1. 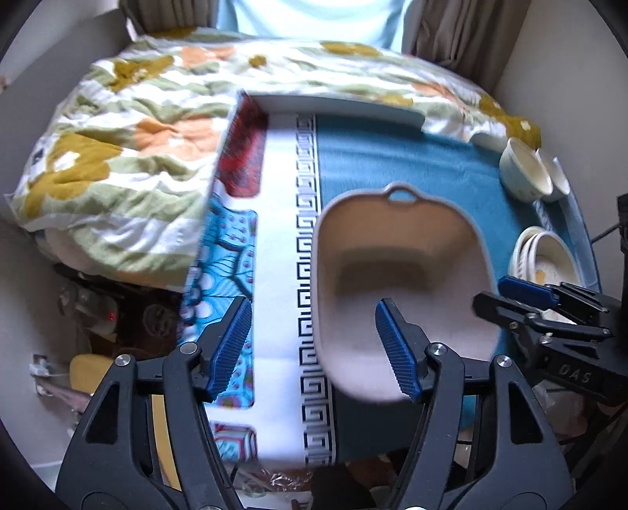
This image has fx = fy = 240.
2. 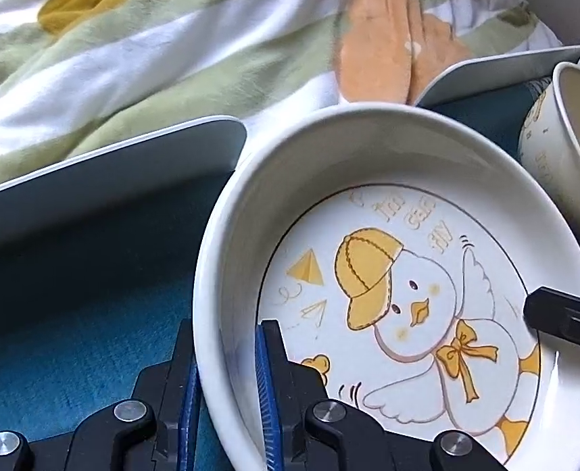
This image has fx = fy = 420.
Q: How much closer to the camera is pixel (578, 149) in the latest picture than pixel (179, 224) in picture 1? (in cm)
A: 25 cm
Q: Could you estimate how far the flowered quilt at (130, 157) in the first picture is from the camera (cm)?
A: 43 cm
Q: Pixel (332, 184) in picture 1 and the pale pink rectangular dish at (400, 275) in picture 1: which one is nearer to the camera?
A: The pale pink rectangular dish at (400, 275) in picture 1
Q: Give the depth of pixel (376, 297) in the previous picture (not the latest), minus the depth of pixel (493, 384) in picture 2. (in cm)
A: 5 cm
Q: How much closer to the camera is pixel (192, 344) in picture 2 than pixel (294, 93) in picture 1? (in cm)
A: 17 cm
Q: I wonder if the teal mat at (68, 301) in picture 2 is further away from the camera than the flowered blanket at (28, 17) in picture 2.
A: No
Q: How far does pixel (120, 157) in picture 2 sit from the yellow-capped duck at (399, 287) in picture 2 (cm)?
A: 11 cm
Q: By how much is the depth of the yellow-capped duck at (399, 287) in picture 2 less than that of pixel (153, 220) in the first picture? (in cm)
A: 23 cm
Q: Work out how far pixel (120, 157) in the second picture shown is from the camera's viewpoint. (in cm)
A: 12 cm
